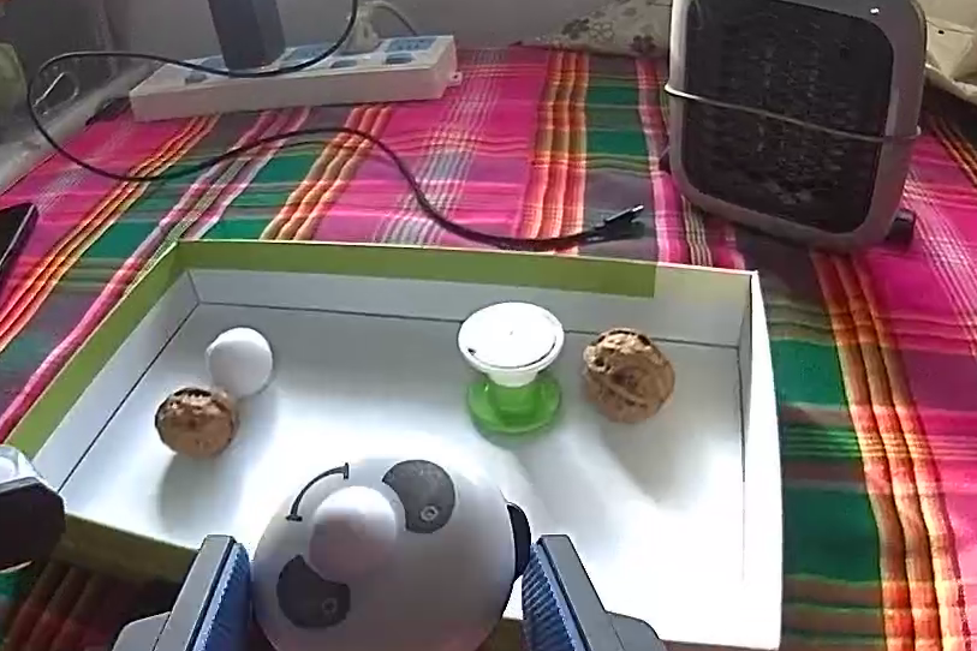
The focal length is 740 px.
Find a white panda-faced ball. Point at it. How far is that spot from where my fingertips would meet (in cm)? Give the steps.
Where the fingertips would meet: at (385, 572), depth ≈ 12.9 cm
White panda-faced ball: at (387, 568), depth ≈ 10.6 cm
Ahead = object depth − fingertip depth = 10.6 − 12.9 = -2.3 cm
Right of the fingertips ≈ 0.0 cm
Down from the fingertips ≈ -0.7 cm
Distance = √(ahead² + right² + down²) = √((-2.3)² + 0.0² + (-0.7)²) = 2.4 cm
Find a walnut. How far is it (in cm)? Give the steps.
Position in the image: (627, 372)
Opposite edges: (594, 402), (659, 348)
Size in pixels = √((659 − 594)² + (402 − 348)²) = 85 px
True size ≈ 2.8 cm
Depth = focal length × true size ÷ size in pixels = 740 × 2.8 ÷ 85 = 24.4 cm
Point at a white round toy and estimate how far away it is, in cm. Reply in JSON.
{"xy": [240, 351], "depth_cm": 27.1}
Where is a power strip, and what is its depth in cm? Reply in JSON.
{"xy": [407, 64], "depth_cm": 47.7}
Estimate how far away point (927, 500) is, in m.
0.193
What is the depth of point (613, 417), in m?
0.240
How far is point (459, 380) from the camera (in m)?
0.270
